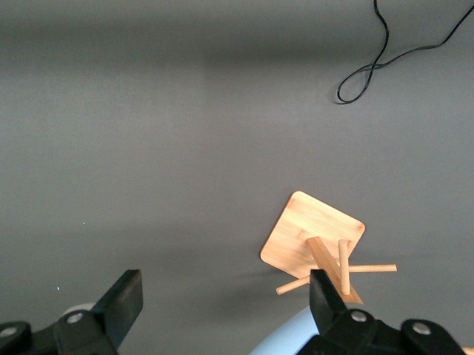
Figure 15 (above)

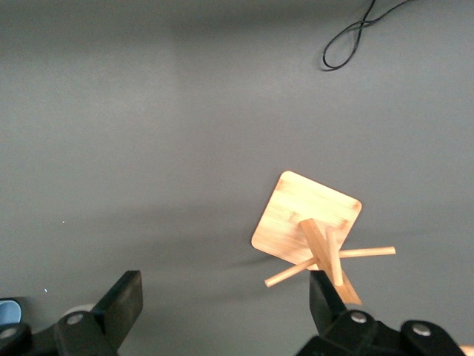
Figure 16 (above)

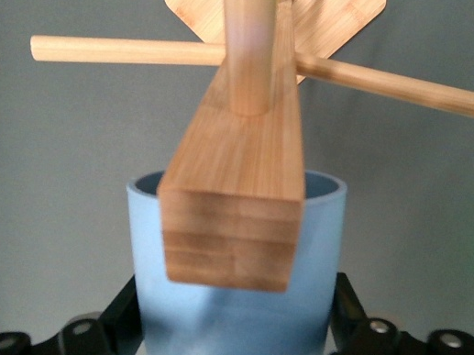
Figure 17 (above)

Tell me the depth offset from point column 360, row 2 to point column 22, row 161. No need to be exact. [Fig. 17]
17 cm
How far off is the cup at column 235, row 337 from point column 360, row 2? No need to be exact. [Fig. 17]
33 cm
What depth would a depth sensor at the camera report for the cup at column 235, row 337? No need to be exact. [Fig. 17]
11 cm
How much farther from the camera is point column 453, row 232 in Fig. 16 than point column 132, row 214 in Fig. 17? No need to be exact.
42 cm
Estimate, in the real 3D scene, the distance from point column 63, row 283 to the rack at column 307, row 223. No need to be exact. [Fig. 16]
51 cm
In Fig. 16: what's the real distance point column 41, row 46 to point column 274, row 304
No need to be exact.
65 cm
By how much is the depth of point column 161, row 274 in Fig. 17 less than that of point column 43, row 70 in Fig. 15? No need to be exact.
45 cm
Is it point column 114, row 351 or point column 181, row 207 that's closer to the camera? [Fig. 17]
point column 181, row 207
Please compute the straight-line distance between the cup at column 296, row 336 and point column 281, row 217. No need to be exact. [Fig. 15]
30 cm
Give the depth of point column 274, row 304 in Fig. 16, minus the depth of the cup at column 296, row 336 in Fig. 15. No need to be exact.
30 cm
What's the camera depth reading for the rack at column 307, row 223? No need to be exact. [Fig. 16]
52 cm
